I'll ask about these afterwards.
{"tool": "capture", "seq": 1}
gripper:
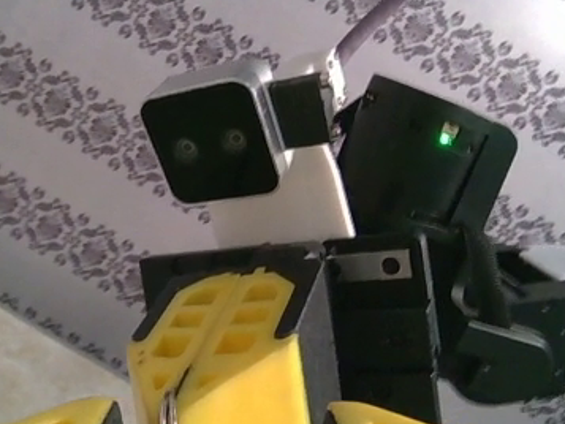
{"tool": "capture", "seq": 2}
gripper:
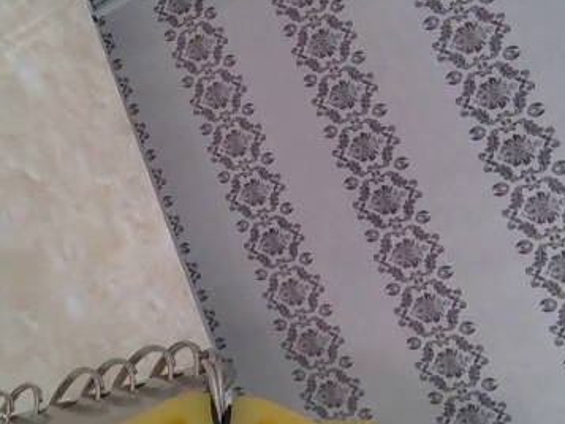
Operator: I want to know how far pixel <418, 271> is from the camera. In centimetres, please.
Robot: Depth: 66.1 cm.
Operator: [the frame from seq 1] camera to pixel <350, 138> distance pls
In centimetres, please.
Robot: Its depth is about 28.5 cm.
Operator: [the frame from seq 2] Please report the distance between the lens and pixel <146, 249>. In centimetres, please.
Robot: Its depth is about 58.7 cm.
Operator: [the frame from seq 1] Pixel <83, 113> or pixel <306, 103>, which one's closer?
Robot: Pixel <306, 103> is nearer.
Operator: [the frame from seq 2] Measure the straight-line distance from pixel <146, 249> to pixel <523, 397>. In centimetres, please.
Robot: It's about 39.9 cm.
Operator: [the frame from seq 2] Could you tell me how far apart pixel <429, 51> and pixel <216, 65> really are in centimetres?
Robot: They're about 23.3 cm apart.
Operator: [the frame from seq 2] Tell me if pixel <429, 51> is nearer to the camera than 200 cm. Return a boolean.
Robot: true
